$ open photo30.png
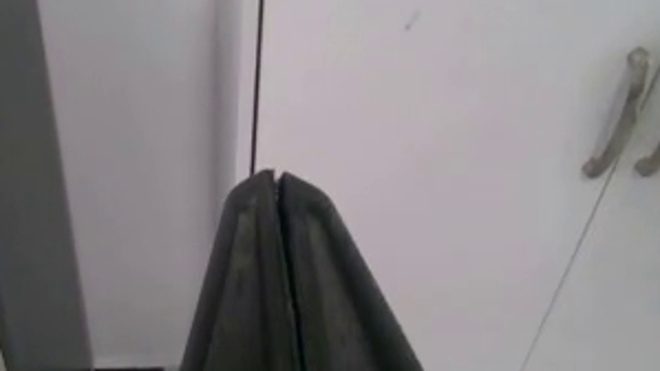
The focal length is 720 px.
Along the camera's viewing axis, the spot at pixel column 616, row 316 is 57.6 cm out.
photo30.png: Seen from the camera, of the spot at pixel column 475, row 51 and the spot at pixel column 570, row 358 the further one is the spot at pixel column 570, row 358.
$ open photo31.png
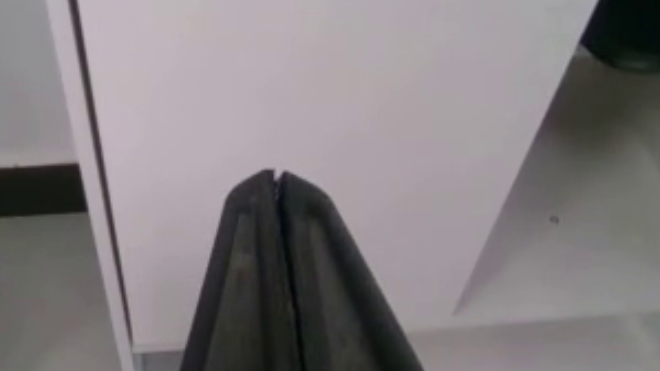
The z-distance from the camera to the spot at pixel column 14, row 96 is 59.0 cm.
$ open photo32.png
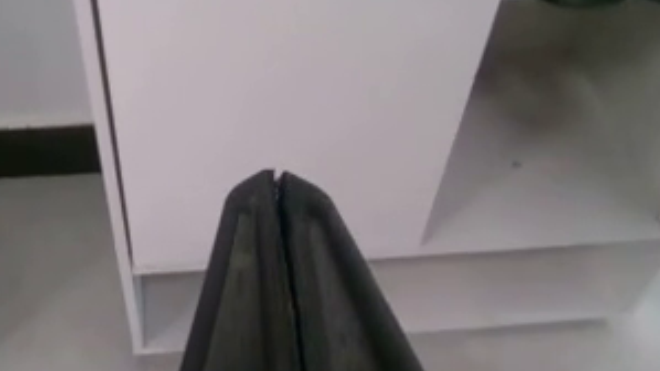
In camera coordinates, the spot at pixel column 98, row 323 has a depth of 62.7 cm.
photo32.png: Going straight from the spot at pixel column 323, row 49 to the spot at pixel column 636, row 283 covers 40.6 cm.
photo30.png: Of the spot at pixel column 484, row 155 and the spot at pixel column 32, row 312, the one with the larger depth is the spot at pixel column 32, row 312.
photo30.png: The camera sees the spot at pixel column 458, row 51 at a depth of 41.7 cm.
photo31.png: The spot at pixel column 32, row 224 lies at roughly 67.8 cm from the camera.
